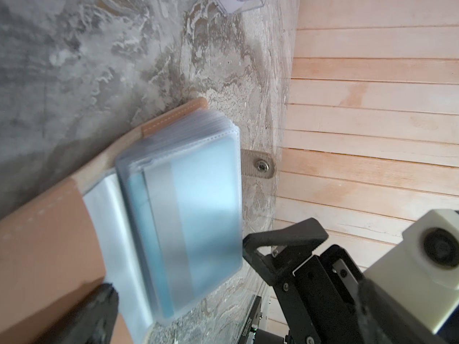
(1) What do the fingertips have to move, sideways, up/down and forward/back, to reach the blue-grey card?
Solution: left 1.9 centimeters, up 0.9 centimeters, forward 3.8 centimeters
